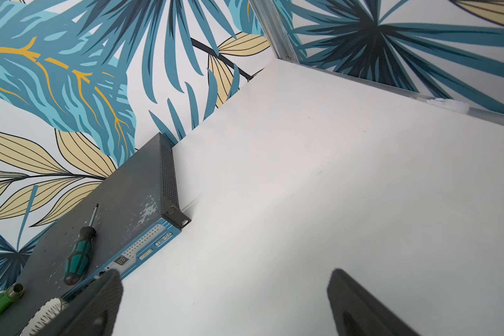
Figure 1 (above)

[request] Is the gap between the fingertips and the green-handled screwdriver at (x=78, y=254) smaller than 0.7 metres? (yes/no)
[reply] Yes.
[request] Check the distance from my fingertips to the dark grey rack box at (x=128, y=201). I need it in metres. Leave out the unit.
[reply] 0.353
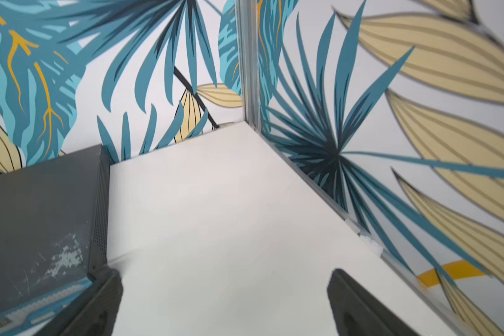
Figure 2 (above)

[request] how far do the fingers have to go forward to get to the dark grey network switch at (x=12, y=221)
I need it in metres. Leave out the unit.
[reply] 0.182
